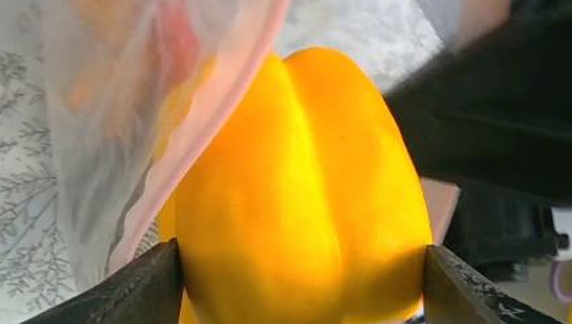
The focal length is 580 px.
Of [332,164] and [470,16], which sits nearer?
[332,164]

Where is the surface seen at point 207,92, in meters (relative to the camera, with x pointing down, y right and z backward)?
(-0.015, -0.017, -0.126)

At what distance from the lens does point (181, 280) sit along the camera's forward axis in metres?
0.142

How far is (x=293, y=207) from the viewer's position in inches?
5.23

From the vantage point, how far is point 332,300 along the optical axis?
0.434 feet

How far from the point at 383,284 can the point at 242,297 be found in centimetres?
3.4

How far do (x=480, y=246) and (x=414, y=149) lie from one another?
27.0cm

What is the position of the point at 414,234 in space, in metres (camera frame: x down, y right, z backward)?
(0.018, 0.031, -0.140)

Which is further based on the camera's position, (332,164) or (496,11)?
(496,11)

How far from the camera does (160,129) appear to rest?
13.9cm

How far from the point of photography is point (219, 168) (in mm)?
134

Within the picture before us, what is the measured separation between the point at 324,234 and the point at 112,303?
0.169 feet

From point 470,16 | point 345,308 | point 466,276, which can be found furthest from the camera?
point 470,16

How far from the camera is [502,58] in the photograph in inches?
6.81

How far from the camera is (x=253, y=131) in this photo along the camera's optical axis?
0.136 meters

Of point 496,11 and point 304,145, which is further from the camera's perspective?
point 496,11

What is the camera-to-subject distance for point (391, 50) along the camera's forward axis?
19.1cm

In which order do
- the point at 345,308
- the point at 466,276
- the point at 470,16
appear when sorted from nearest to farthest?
the point at 466,276
the point at 345,308
the point at 470,16

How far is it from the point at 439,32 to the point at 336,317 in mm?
100

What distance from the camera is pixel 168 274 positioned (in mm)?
130

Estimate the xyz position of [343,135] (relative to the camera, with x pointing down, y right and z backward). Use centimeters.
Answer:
(-0.7, 1.4, -14.3)

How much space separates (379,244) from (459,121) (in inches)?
2.68
